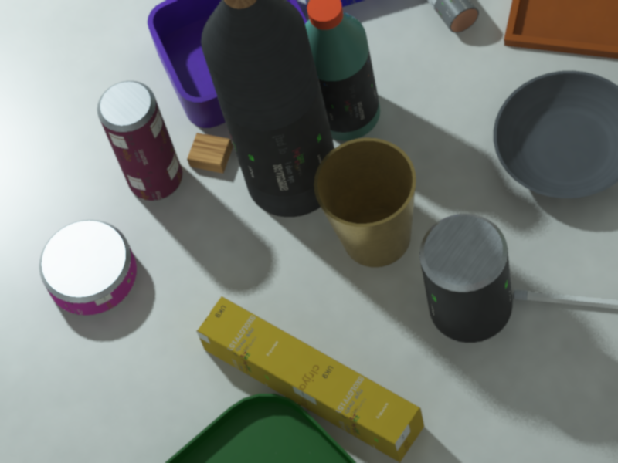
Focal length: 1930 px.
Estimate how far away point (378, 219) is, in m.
1.759
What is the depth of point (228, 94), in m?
1.606
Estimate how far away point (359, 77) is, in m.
1.727
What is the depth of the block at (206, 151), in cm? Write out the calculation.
Real size ~ 3.7 cm
Opposite edges: (190, 149), (229, 156)
Apparent size = sqrt((229 - 190)**2 + (156 - 149)**2) = 40 px
Distance = focal length * real size / apparent size = 1930 * 3.7 / 40 = 178.5 cm
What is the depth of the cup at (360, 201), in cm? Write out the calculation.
Real size ~ 8.4 cm
Opposite edges: (316, 197), (413, 206)
Apparent size = sqrt((413 - 316)**2 + (206 - 197)**2) = 97 px
Distance = focal length * real size / apparent size = 1930 * 8.4 / 97 = 167.1 cm
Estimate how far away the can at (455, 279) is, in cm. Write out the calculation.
Real size ~ 7.2 cm
Opposite edges: (425, 285), (509, 271)
Apparent size = sqrt((509 - 425)**2 + (285 - 271)**2) = 85 px
Distance = focal length * real size / apparent size = 1930 * 7.2 / 85 = 163.5 cm
